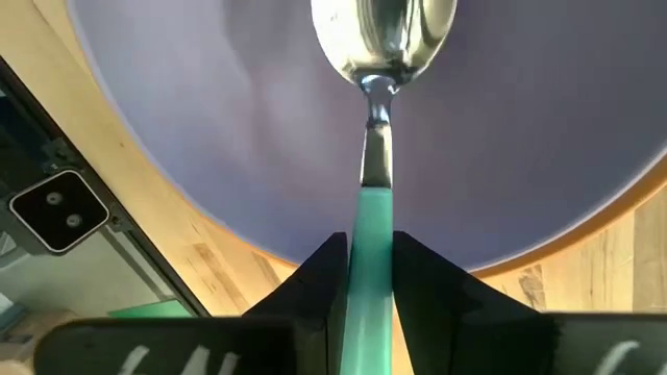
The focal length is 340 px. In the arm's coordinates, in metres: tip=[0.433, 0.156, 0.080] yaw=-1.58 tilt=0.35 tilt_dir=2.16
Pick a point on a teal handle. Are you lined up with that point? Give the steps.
Teal handle: pixel (367, 340)
Where the gripper would land: (372, 245)
Offset right in the picture ≈ 0.005 m
Offset up in the picture ≈ -0.007 m
Picture right, in the arm's axes = (cos(yaw), sin(yaw)) = (cos(-1.58), sin(-1.58)) = (-0.009, -1.000)
Picture up, in the arm's axes = (-sin(yaw), cos(yaw)) = (1.000, -0.009)
Move = offset right · picture right + offset up · picture up = 0.005 · (-0.009, -1.000) + (-0.007) · (1.000, -0.009) = (-0.007, -0.005) m
New position = tip + move = (0.433, 0.156) + (-0.007, -0.005) = (0.426, 0.151) m
Distance to move = √((-0.007)² + (-0.005)²) = 0.009 m
Lined up (within 0.02 m)? 0.009 < 0.02, so yes
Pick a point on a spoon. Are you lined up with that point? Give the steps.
Spoon: pixel (373, 48)
Where the gripper would land: (372, 245)
Offset right in the picture ≈ -0.010 m
Offset up in the picture ≈ 0.053 m
Picture right, in the arm's axes = (cos(yaw), sin(yaw)) = (cos(-1.58), sin(-1.58)) = (-0.009, -1.000)
Picture up, in the arm's axes = (-sin(yaw), cos(yaw)) = (1.000, -0.009)
Move = offset right · picture right + offset up · picture up = -0.010 · (-0.009, -1.000) + 0.053 · (1.000, -0.009) = (0.053, 0.010) m
New position = tip + move = (0.433, 0.156) + (0.053, 0.010) = (0.486, 0.166) m
Distance to move = √(0.053² + 0.010²) = 0.054 m
Lined up (within 0.02 m)? 0.054 ≥ 0.02, so no
